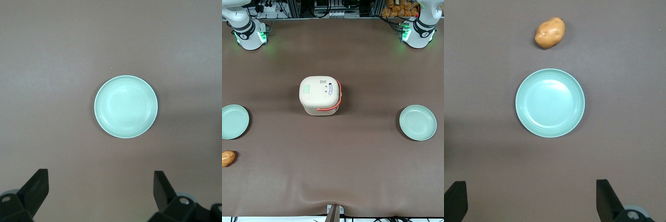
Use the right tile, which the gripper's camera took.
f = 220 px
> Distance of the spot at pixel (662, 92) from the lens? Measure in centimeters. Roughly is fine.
66 centimeters
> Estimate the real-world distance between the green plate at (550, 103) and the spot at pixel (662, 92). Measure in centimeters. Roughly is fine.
34 centimeters
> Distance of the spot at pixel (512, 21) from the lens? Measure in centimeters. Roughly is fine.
62 centimeters
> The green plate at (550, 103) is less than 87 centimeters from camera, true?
yes
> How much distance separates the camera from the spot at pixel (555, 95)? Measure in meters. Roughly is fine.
0.64 meters
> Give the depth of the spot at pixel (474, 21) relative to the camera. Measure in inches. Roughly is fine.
24 inches
